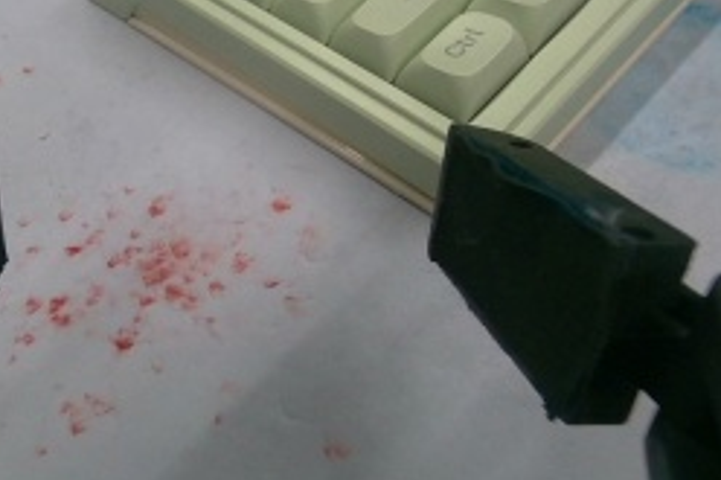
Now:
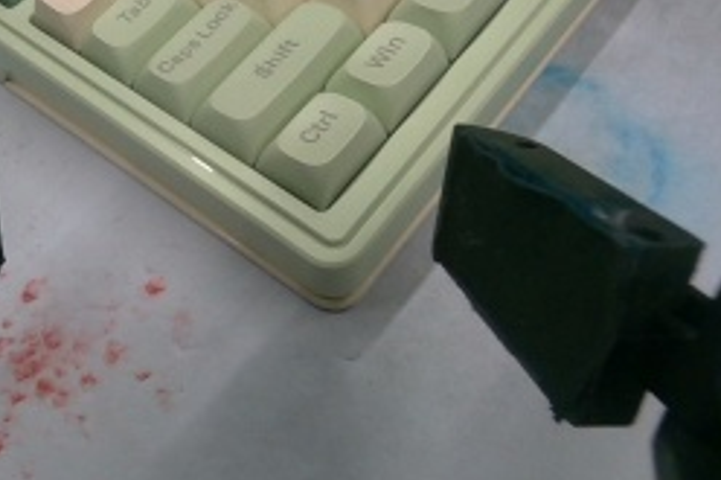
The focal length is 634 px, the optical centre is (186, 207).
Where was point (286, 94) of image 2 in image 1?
[429, 13]
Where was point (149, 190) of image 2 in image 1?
[274, 117]
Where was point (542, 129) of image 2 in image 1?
[684, 63]
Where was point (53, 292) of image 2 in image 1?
[180, 207]
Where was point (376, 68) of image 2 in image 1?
out of view
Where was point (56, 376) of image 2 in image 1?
[185, 282]
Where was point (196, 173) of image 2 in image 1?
[334, 88]
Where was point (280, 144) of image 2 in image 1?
[424, 57]
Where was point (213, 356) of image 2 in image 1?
[341, 268]
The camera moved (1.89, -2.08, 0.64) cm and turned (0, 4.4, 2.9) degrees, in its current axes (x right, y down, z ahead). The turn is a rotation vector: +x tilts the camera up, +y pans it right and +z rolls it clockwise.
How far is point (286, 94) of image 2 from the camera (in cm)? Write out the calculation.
In image 1: (429, 13)
Lens distortion: small
With the camera's turn undone = (429, 13) rotated by (0, -4.4, -2.9) degrees = (365, 7)
Parallax in y = 7 - 94 = -87 px
Pixels from centre = 7 - 207 = -200 px
Depth = (focal length * move down - pixels from centre * move ahead) / parallax = (634 * (-2.08) - (-200) * 0.64) / (-87) = (-1318.72 - (-128)) / (-87) = -1190.72 / (-87) = 13.7 cm
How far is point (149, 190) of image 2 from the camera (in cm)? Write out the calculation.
In image 1: (274, 117)
Lens distortion: small
With the camera's turn undone = (274, 117) rotated by (0, -4.4, -2.9) degrees = (220, 115)
Parallax in y = 115 - 190 = -75 px
Pixels from centre = 115 - 207 = -92 px
Depth = (focal length * move down - pixels from centre * move ahead) / parallax = (634 * (-2.08) - (-92) * 0.64) / (-75) = (-1318.72 - (-58.88)) / (-75) = -1259.84 / (-75) = 16.8 cm
